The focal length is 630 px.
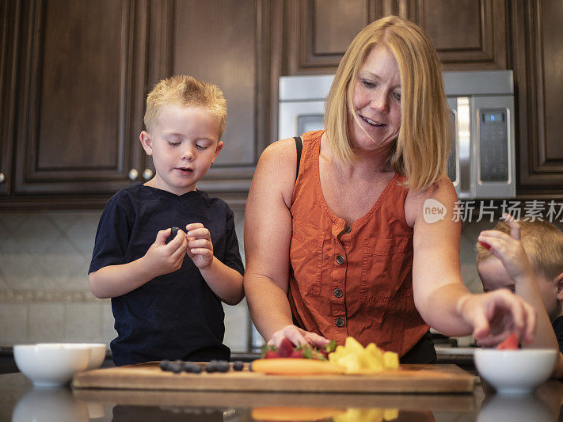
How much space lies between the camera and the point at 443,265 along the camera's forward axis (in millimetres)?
1126

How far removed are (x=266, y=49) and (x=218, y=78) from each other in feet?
0.74

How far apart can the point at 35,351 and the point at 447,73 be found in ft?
6.46

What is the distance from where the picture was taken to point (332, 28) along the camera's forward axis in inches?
98.2

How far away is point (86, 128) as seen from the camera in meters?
2.61

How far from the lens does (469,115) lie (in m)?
2.36

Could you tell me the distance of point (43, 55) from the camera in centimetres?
268

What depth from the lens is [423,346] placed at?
131 centimetres

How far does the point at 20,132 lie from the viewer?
2.67 metres

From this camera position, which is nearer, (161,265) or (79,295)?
(161,265)

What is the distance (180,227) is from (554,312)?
91 centimetres

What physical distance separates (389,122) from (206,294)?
496 millimetres

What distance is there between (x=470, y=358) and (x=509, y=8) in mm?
1338

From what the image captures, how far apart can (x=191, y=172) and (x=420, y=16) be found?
1.54m

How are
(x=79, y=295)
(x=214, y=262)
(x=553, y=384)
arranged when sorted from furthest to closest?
(x=79, y=295), (x=214, y=262), (x=553, y=384)

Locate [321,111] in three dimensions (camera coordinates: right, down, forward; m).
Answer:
(0.15, -0.38, 2.42)

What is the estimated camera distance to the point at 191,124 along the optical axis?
4.19 ft

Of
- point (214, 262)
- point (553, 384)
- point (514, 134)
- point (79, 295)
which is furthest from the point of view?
point (79, 295)

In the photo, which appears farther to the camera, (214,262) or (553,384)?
(214,262)

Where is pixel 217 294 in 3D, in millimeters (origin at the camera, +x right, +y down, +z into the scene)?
(-127, 165, 1256)

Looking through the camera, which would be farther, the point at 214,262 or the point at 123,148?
the point at 123,148

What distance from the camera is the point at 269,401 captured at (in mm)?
743

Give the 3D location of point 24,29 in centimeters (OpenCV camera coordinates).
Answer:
(-110, -77, 270)
